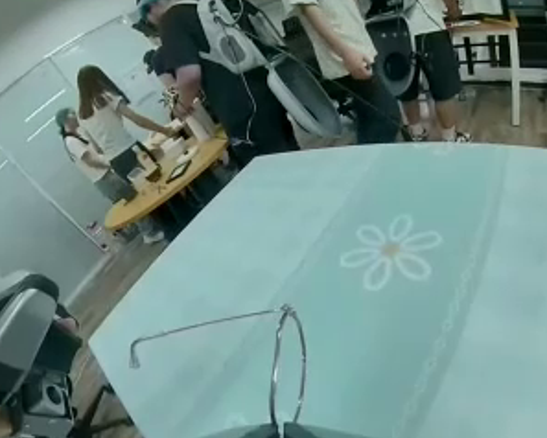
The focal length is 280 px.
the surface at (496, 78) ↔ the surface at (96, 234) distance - 467.1cm.
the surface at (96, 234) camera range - 316.3cm.
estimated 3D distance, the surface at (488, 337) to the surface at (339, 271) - 23.2cm.
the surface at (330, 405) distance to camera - 26.9cm.
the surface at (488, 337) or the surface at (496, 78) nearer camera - The surface at (488, 337).
